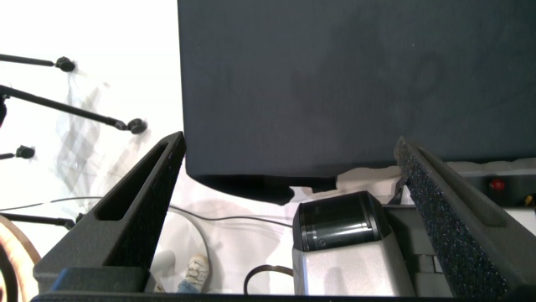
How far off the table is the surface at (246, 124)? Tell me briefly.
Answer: Its height is 0 cm.
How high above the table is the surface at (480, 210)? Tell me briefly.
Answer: Its height is 28 cm.
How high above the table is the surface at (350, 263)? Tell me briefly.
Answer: Its height is 14 cm.
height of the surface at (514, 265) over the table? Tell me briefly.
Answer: Its height is 29 cm.
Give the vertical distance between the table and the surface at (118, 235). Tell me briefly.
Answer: It's 32 cm up.
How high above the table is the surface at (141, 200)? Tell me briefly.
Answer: It's 31 cm up.
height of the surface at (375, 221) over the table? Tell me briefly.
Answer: Its height is 13 cm.
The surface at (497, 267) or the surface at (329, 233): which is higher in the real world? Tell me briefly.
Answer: It's the surface at (497, 267).
